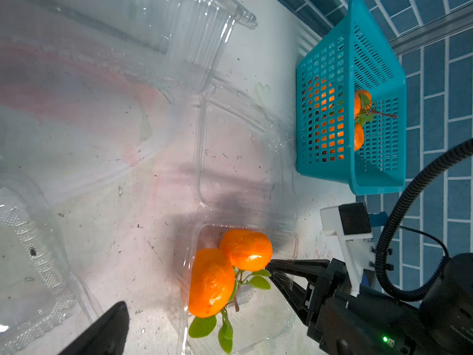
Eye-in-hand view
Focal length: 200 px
Before the grasp: does the orange at (225, 270) fit within a 11 centimeters grip aperture? Reply YES or NO.
Answer:
YES
Range to the orange at (225, 270), in cm?
Answer:
19.9 centimeters
